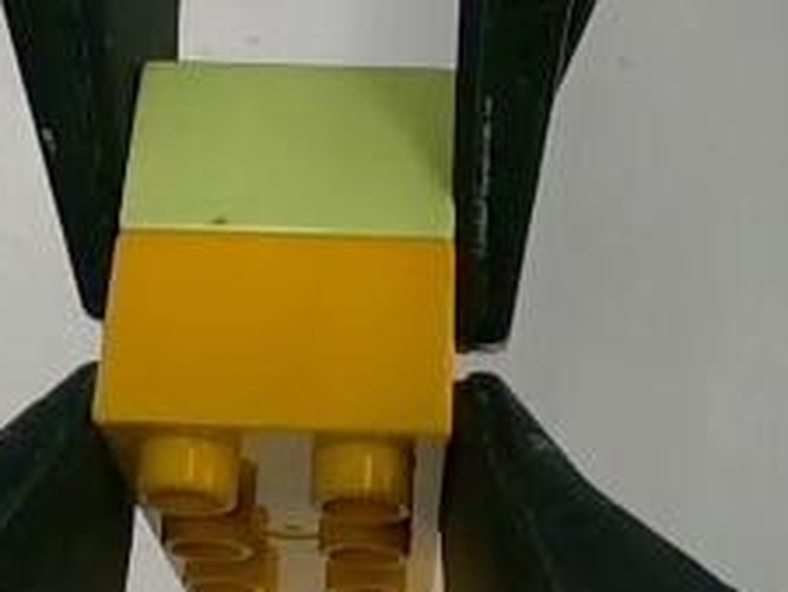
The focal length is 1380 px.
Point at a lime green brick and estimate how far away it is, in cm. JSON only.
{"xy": [292, 152], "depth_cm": 12.8}
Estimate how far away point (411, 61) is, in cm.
46.6
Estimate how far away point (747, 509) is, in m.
0.442
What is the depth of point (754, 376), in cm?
45.7
